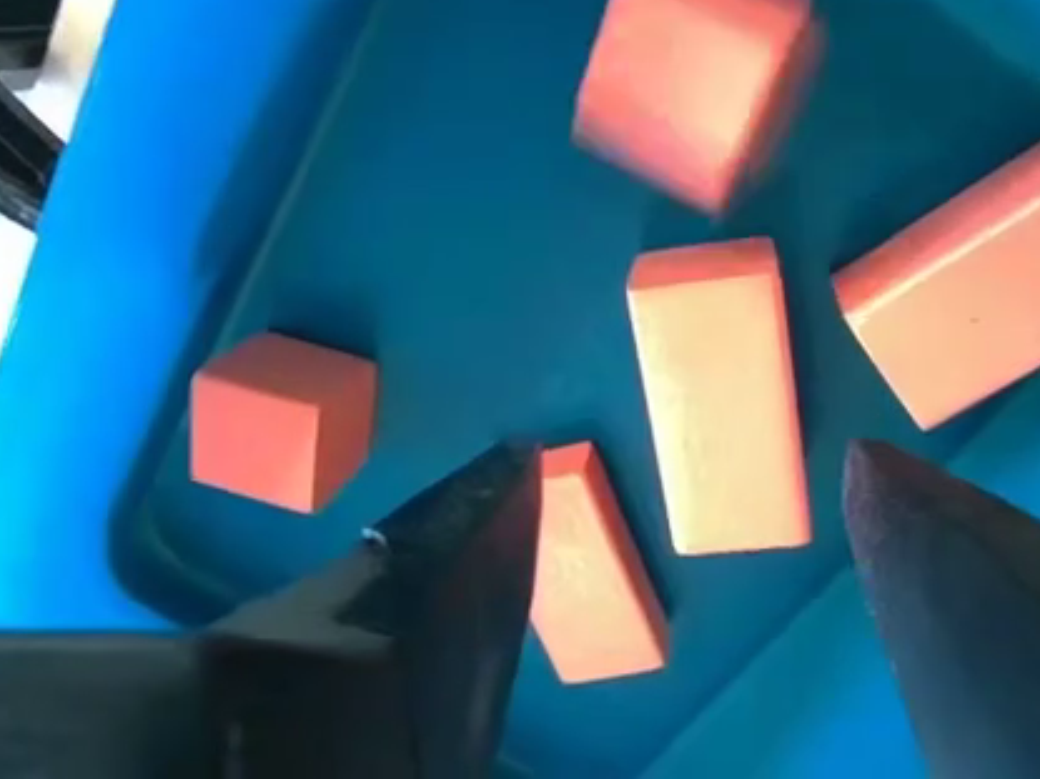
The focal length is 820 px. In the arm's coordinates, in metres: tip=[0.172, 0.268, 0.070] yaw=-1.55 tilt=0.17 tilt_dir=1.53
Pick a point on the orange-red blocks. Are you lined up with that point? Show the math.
Orange-red blocks: at (710, 394)
Going straight down, the gripper lands at: (732, 349)
Gap right in the image ≈ -0.004 m
Gap up in the image ≈ -0.010 m
Image right, in the arm's axes = (cos(yaw), sin(yaw)) = (cos(-1.55), sin(-1.55)) = (0.021, -1.000)
Image up, in the arm's axes = (-sin(yaw), cos(yaw)) = (1.000, 0.021)
Move = gap right × image right + gap up × image up = -0.004 × (0.021, -1.000) + (-0.010) × (1.000, 0.021) = (-0.010, 0.004) m
Target = tip + move = (0.172, 0.268) + (-0.010, 0.004) = (0.162, 0.272) m
Distance to move = √((-0.010)² + 0.004²) = 0.011 m
Lined up (within 0.02 m)? 0.011 < 0.02, so yes
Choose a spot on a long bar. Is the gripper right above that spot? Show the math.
Long bar: at (1028, 264)
Going straight down, the gripper lands at: (732, 349)
Gap right in the image ≈ 0.052 m
Gap up in the image ≈ 0.018 m
Image right, in the arm's axes = (cos(yaw), sin(yaw)) = (cos(-1.55), sin(-1.55)) = (0.021, -1.000)
Image up, in the arm's axes = (-sin(yaw), cos(yaw)) = (1.000, 0.021)
Move = gap right × image right + gap up × image up = 0.052 × (0.021, -1.000) + 0.018 × (1.000, 0.021) = (0.019, -0.052) m
Target = tip + move = (0.172, 0.268) + (0.019, -0.052) = (0.191, 0.216) m
Distance to move = √(0.019² + (-0.052)²) = 0.055 m
Lined up (within 0.02 m)? 0.055 ≥ 0.02, so no
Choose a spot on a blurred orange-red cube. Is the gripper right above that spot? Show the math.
Blurred orange-red cube: at (692, 58)
Going straight down, the gripper lands at: (732, 349)
Gap right in the image ≈ -0.009 m
Gap up in the image ≈ 0.053 m
Image right, in the arm's axes = (cos(yaw), sin(yaw)) = (cos(-1.55), sin(-1.55)) = (0.021, -1.000)
Image up, in the arm's axes = (-sin(yaw), cos(yaw)) = (1.000, 0.021)
Move = gap right × image right + gap up × image up = -0.009 × (0.021, -1.000) + 0.053 × (1.000, 0.021) = (0.053, 0.010) m
Target = tip + move = (0.172, 0.268) + (0.053, 0.010) = (0.225, 0.278) m
Distance to move = √(0.053² + 0.010²) = 0.054 m
Lined up (within 0.02 m)? 0.054 ≥ 0.02, so no
